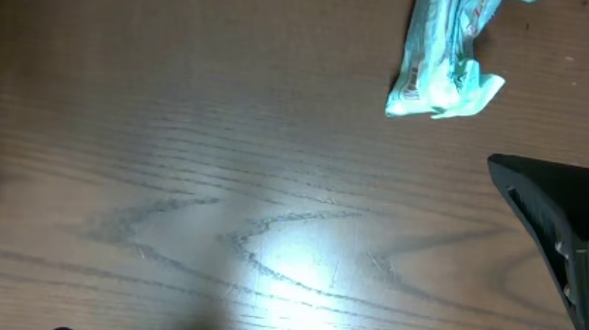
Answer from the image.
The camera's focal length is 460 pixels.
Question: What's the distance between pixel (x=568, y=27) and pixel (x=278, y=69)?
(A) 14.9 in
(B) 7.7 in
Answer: B

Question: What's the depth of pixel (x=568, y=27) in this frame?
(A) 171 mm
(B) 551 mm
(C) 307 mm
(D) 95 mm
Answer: C

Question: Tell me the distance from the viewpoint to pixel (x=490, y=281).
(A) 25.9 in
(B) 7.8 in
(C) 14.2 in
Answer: C

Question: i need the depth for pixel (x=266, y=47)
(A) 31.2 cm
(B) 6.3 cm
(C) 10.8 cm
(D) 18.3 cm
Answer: A

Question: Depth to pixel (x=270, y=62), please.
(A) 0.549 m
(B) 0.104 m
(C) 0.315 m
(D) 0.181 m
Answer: C

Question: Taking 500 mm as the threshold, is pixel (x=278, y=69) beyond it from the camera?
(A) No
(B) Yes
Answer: A

